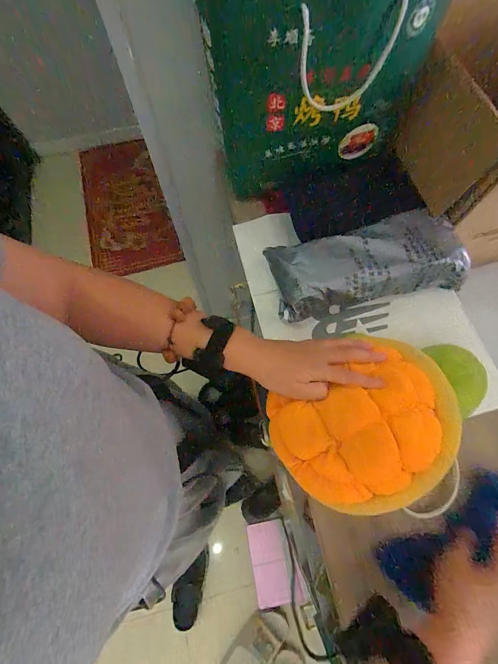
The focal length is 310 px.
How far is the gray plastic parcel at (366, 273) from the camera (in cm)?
47.7
